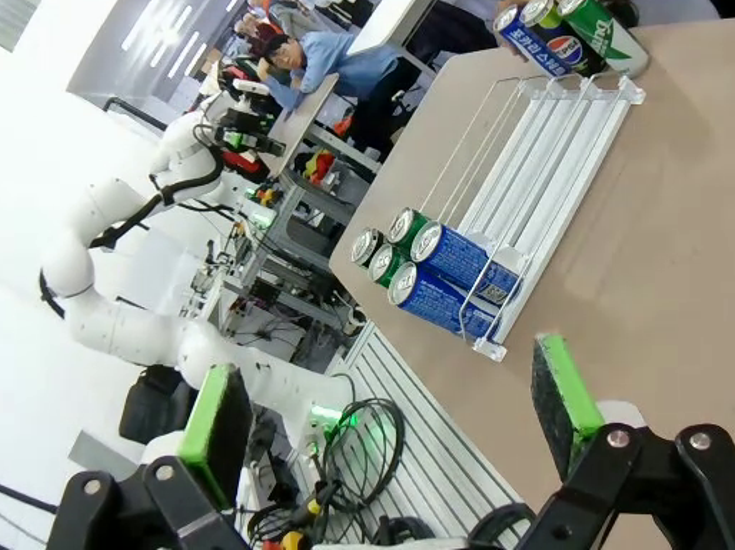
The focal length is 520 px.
(1) Say which is more distant from the camera: the blue can at (421, 293) or the dark can at (542, 17).
Solution: The dark can
(2) What does the blue can at (421, 293) measure lengthwise?
Solution: 13.1 centimeters
